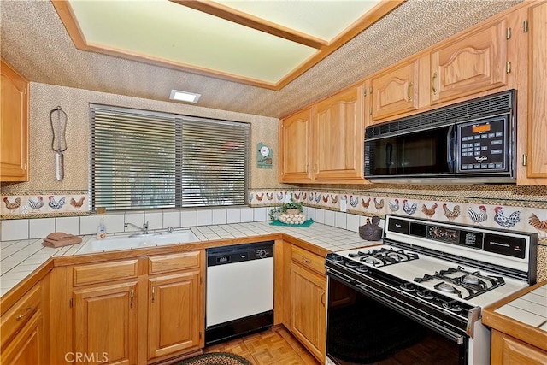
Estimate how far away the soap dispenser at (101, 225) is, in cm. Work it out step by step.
Edge pixels: (101, 207), (101, 239)
Physical size ~ 26.3 cm
Size in the image = 239 - 207 = 32 px
Focal length ~ 260 px
Depth = focal length * physical size / size in the image = 260 * 26.3 / 32 = 213.7 cm
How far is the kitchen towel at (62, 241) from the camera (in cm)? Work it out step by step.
Edge pixels: (41, 243), (81, 237)
Physical size ~ 28.4 cm
Size in the image = sqrt((81 - 41)**2 + (243 - 237)**2) = 40 px
Depth = focal length * physical size / size in the image = 260 * 28.4 / 40 = 184.6 cm
